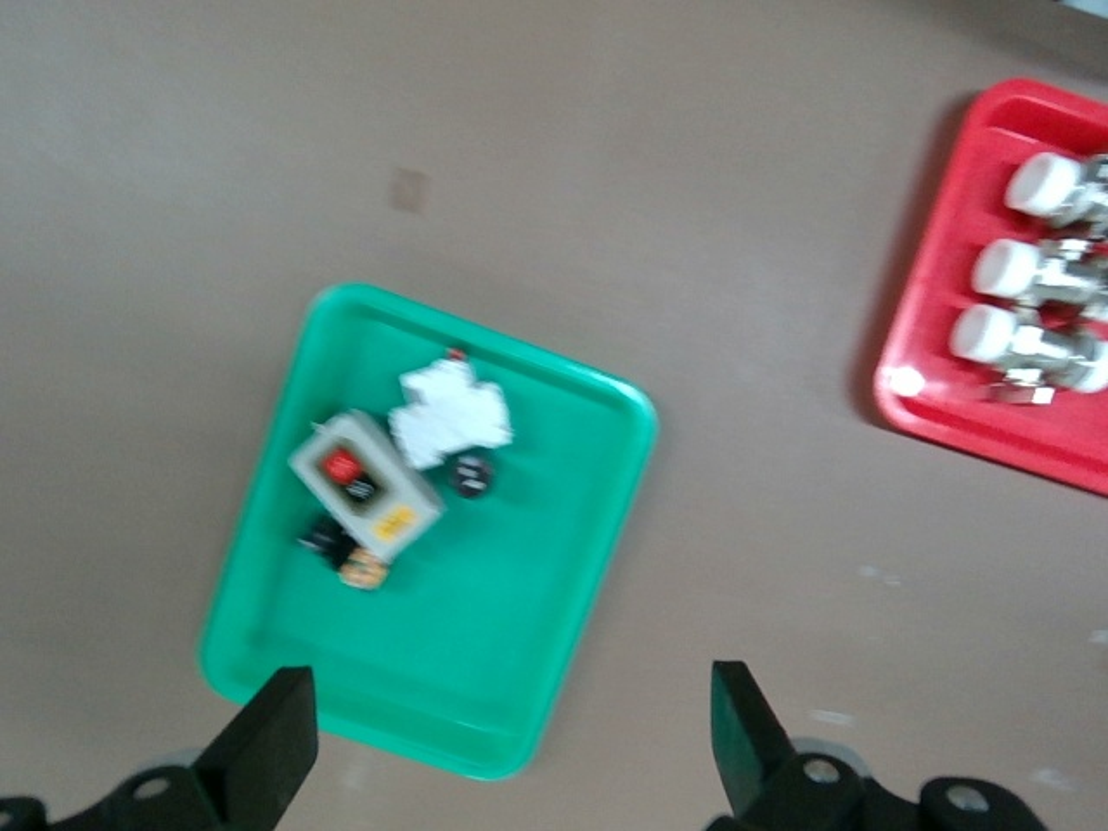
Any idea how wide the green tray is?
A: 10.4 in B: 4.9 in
A
